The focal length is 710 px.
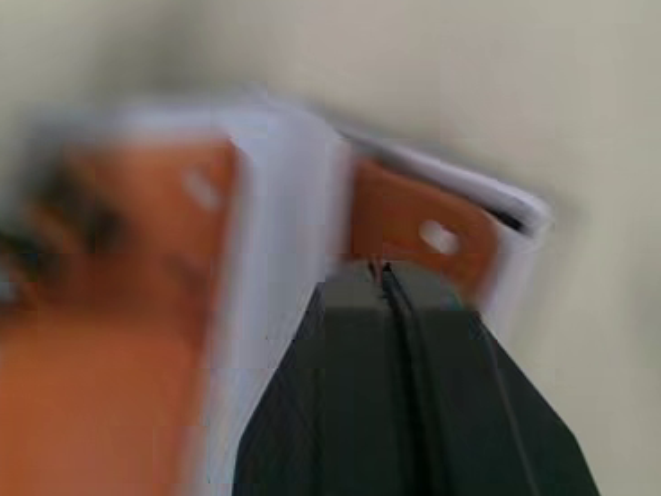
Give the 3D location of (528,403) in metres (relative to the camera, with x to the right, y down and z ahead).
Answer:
(0.018, 0.014, 0.067)

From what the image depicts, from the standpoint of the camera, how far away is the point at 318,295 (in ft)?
0.258

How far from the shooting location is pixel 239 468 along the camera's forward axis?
0.205 ft

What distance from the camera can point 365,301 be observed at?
0.253ft

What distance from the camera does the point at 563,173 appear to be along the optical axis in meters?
0.184

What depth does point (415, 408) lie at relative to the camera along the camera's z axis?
0.065 metres

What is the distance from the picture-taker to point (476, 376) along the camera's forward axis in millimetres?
68

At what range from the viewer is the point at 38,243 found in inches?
7.03

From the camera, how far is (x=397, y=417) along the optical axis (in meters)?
0.065

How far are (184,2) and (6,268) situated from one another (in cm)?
12.7

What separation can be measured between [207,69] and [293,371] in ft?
0.623

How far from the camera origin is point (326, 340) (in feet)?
0.230

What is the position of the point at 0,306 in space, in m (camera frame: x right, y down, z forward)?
(-0.080, 0.014, 0.170)

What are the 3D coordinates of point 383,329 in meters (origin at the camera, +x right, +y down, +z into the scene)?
(0.005, 0.008, 0.073)
